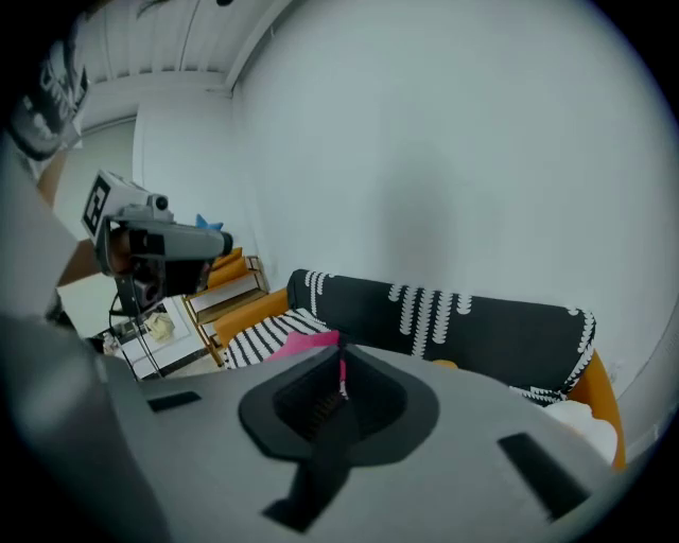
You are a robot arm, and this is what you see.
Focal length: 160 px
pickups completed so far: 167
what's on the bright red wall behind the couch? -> the wall behind the couch is actually white, and it looks bare apart from a soft shadow.
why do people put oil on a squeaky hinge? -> oil cuts down the friction between the metal parts, so they move smoothly and quietly.
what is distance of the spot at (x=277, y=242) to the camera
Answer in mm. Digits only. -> 1270
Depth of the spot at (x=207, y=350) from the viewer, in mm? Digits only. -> 1203
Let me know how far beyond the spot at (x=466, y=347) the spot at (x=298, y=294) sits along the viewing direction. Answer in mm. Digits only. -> 669
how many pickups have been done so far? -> 167 pickups
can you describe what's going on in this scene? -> it's a wide fisheye view of a room with plain white walls and a couch covered by a dark throw with white leafy patterns. there are some cushions on the couch, and a wood-framed seat stands further back on the left. another handheld gripper-like device is raised on the left side, with a hand on it.
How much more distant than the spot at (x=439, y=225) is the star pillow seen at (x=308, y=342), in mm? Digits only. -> 146
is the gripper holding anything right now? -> no, it looks empty
